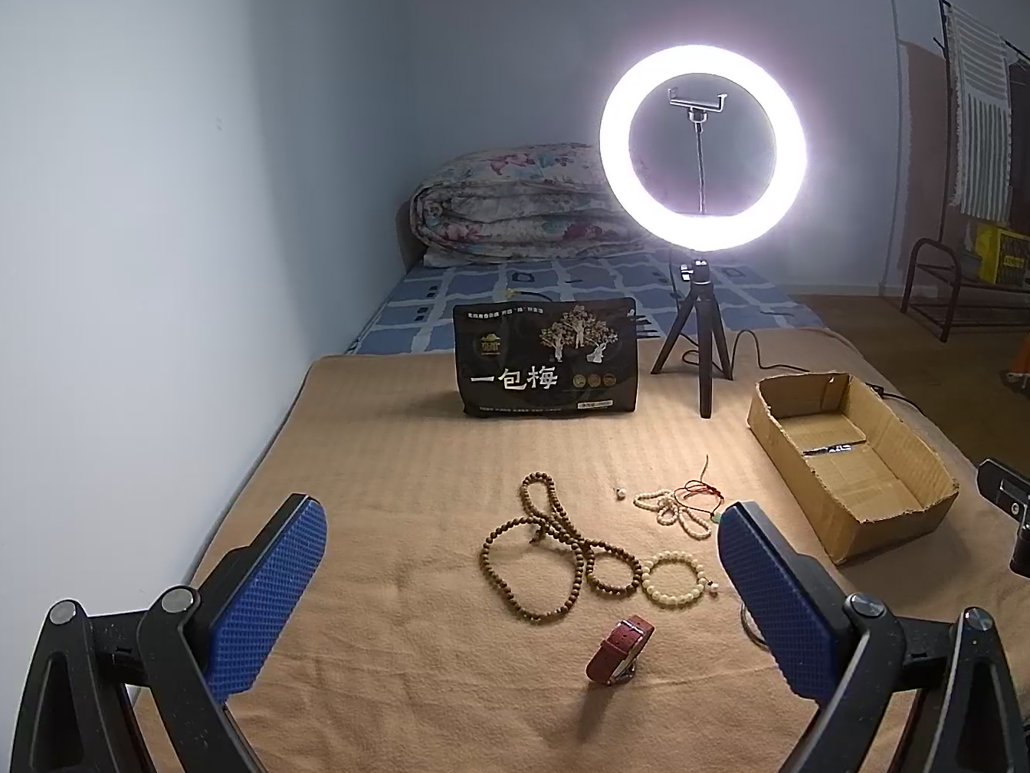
**Question:** Let's figure out how wide the dark snack bag is. (in inches)
**Answer:** 5.8 inches

**Question:** How long is the dark snack bag from one end to the other, in inches?
**Answer:** 9.2 inches

**Question:** depth from camera for the red watch
(in inches)
**Answer:** 10.8 inches

**Question:** distance from camera to the dark snack bag, in inches?
**Answer:** 24.1 inches

**Question:** Compare the depth of the tan blanket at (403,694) and the black tripod at (697,275); which is closer to the camera?
**Answer:** The tan blanket

**Question:** Length of the straight line joining the tan blanket at (403,694) and the red watch at (612,666), in inches?
**Answer:** 6.4 inches

